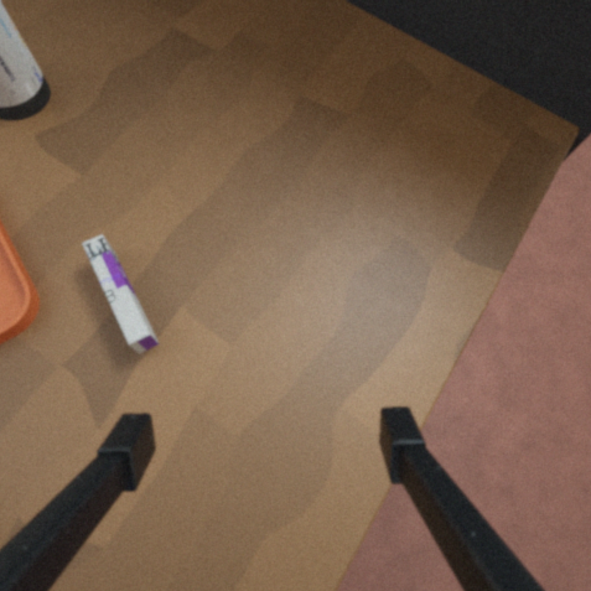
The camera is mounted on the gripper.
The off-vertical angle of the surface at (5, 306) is 90 deg.
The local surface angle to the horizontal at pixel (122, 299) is 0 deg.
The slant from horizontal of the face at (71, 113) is 0 deg.
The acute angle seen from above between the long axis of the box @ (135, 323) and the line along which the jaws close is 61 deg.
